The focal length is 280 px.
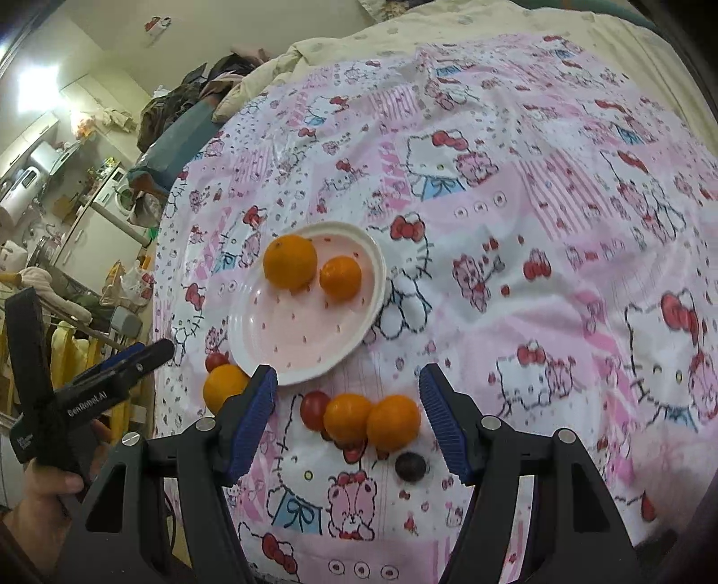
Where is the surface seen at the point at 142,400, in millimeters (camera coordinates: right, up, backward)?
(-1224, -597, -1227)

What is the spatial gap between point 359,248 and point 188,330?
0.276 metres

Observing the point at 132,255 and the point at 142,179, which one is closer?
the point at 142,179

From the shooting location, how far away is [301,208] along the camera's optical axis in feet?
1.232

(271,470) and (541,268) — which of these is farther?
(271,470)

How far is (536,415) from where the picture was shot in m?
0.152

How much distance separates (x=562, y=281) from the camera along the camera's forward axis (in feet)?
0.604

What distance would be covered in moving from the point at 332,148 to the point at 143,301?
194.3cm

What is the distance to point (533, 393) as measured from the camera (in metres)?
0.161

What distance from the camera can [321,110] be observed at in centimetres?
50.0

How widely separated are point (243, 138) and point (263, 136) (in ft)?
0.176

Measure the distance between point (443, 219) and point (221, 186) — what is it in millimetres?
463

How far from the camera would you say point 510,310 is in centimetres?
20.8

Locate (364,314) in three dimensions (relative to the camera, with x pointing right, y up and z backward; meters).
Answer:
(0.015, -0.014, -0.263)

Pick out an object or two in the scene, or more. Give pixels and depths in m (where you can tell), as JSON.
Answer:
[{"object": "red tomato", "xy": [216, 360]}, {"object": "dark grape", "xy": [409, 467], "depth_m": 0.172}, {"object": "pink plate", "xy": [287, 355], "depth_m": 0.285}, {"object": "small tangerine", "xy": [340, 277], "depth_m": 0.268}]

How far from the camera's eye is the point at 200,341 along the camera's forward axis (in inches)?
13.76

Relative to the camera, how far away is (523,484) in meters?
0.133

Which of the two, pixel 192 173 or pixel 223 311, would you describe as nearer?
pixel 223 311
